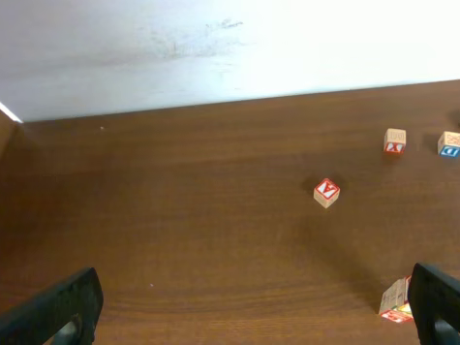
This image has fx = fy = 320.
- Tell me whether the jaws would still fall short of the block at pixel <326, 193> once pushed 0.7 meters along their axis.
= no
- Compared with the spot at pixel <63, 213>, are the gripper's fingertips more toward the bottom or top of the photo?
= bottom
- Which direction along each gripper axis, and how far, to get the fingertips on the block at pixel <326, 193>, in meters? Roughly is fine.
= right 0.11, down 0.18, forward 0.37
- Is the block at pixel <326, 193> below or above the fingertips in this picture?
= above
